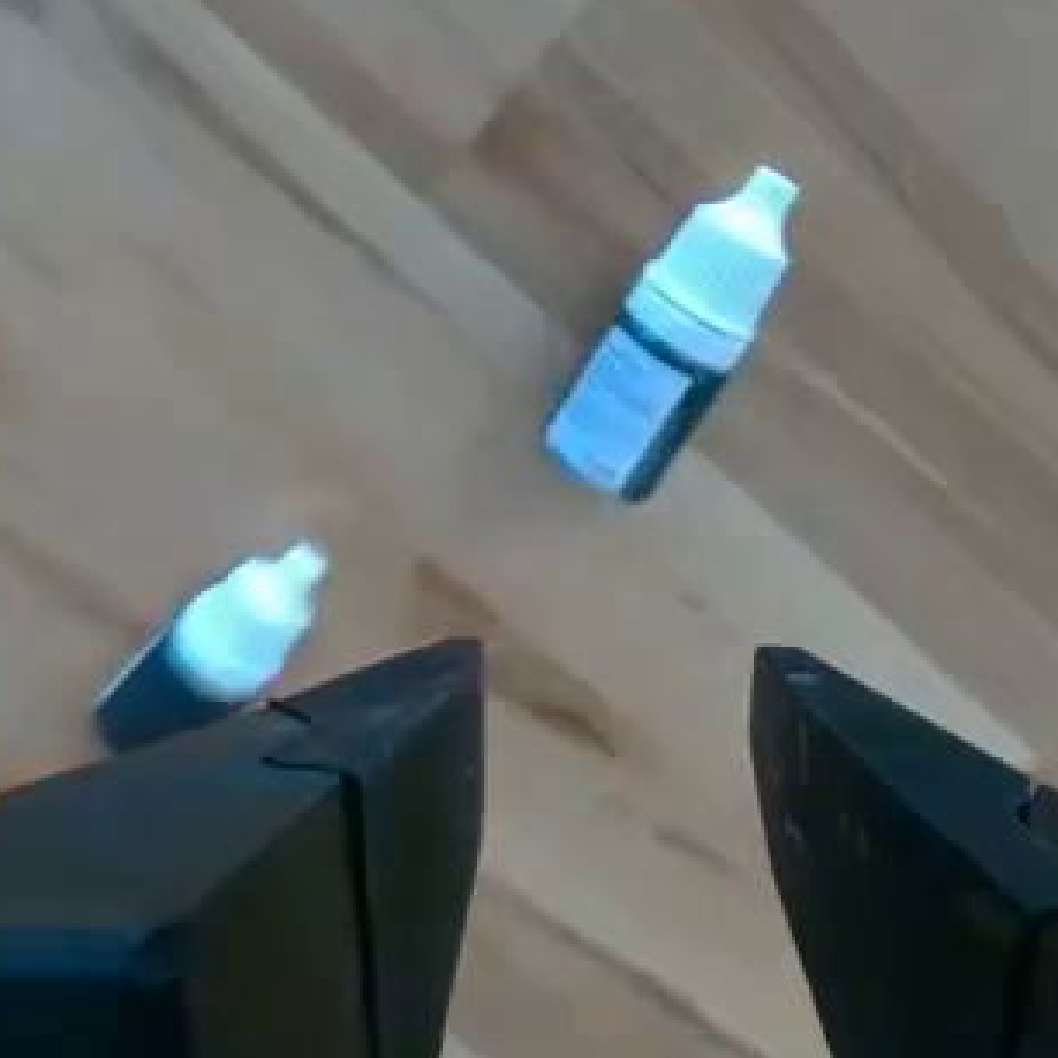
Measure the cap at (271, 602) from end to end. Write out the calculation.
Actual span ≈ 3.0 cm
Edge pixels: (190, 684), (324, 550)
Span in the image = √((324 - 190)² + (684 - 550)²) = 190 px
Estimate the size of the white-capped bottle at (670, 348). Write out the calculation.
Actual span ≈ 4.8 cm
Edge pixels: (588, 483), (778, 173)
Span in the image = √((778 - 588)² + (483 - 173)²) = 364 px
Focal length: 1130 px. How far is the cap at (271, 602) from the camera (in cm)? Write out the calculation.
Distance = focal length · actual span / span in the image = 1130 · 3.0 / 190 = 17.8 cm
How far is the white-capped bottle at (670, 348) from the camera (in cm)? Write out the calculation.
Distance = focal length · actual span / span in the image = 1130 · 4.8 / 364 = 14.9 cm
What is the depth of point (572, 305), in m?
0.163
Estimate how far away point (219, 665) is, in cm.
17.5
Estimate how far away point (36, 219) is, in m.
0.161
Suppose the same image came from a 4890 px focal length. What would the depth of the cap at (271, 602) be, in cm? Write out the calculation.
Distance = focal length · actual span / span in the image = 4890 · 3.0 / 190 = 77.2 cm
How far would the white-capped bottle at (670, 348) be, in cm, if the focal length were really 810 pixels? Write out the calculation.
Distance = focal length · actual span / span in the image = 810 · 4.8 / 364 = 10.7 cm
